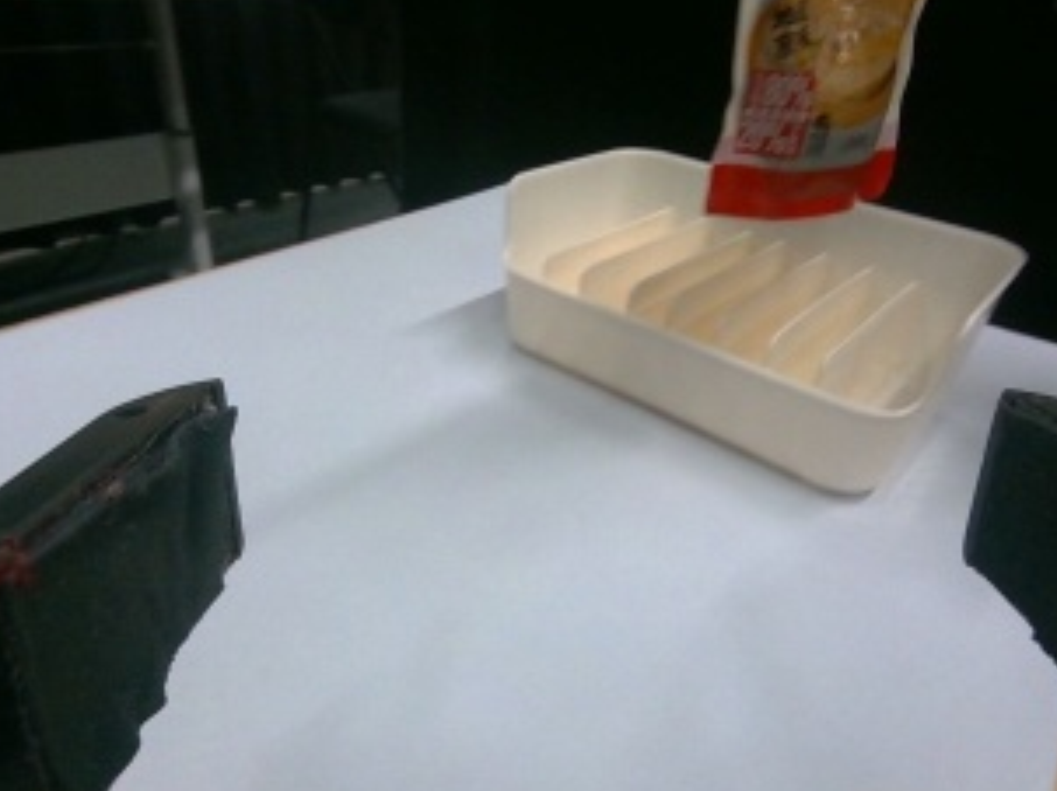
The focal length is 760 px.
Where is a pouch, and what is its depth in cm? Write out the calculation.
Position in the image: (813, 75)
Endpoints: (737, 77), (899, 104)
Size in pixels = sqrt((899 - 737)^2 + (104 - 77)^2) = 164 px
True size ≈ 6.4 cm
Depth = focal length * true size / size in pixels = 760 * 6.4 / 164 = 29.7 cm
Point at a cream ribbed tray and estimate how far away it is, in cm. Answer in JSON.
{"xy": [771, 309], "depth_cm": 38.3}
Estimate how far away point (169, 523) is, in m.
0.074
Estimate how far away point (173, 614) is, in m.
0.075
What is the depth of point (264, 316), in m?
0.454
